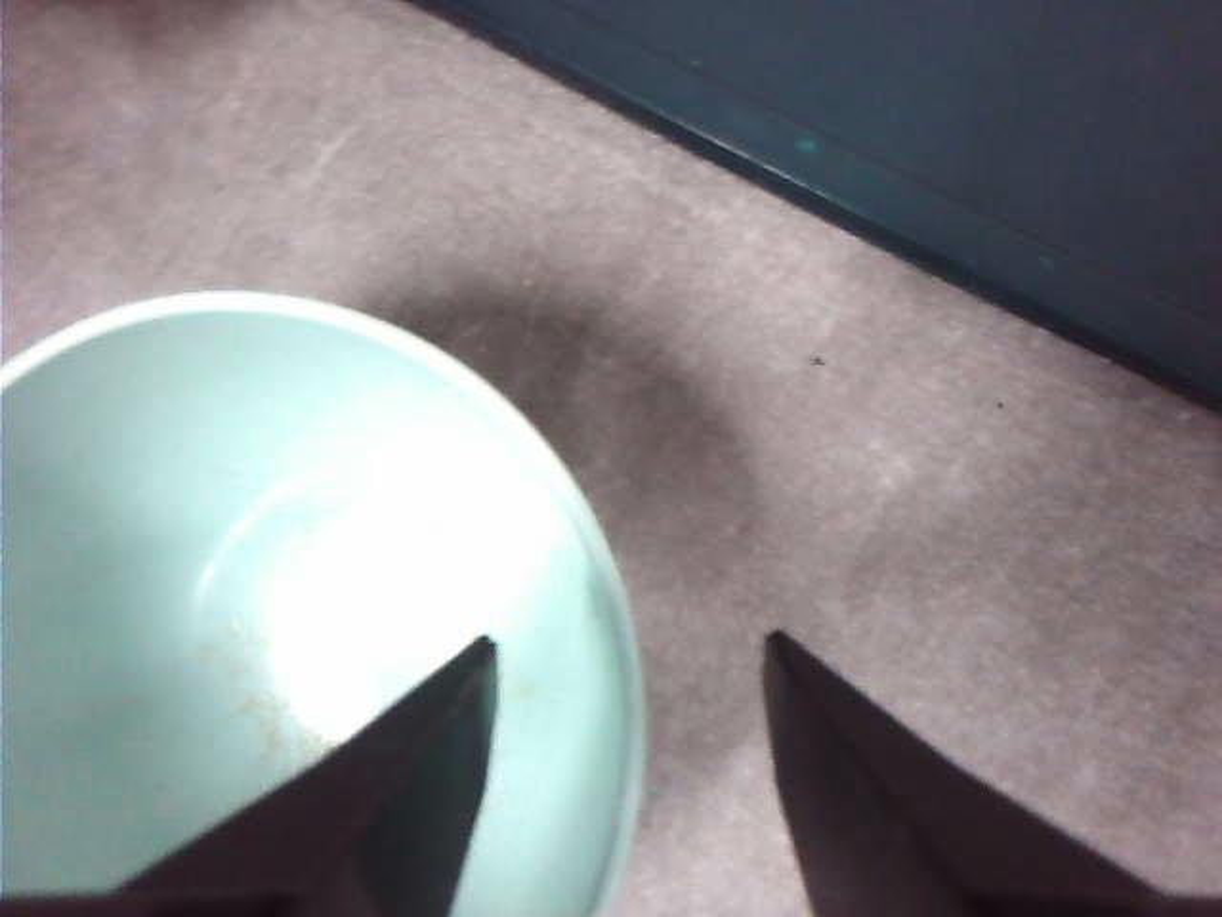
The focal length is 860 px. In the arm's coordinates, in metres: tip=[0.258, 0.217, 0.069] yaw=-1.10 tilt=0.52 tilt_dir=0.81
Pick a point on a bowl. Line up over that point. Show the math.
Bowl: at (273, 505)
Going straight down, the gripper lands at: (633, 663)
Error right in the image ≈ -0.075 m
Error up in the image ≈ 0.024 m
Image right, in the arm's axes = (cos(yaw), sin(yaw)) = (cos(-1.10), sin(-1.10)) = (0.454, -0.891)
Image up, in the arm's axes = (-sin(yaw), cos(yaw)) = (0.891, 0.454)
Move = error right × image right + error up × image up = -0.075 × (0.454, -0.891) + 0.024 × (0.891, 0.454) = (-0.013, 0.078) m
Goal = tip + move = (0.258, 0.217) + (-0.013, 0.078) = (0.245, 0.295) m
Distance to move = √((-0.013)² + 0.078²) = 0.079 m
Lined up already (within 0.02 m)? 0.079 ≥ 0.02, so no
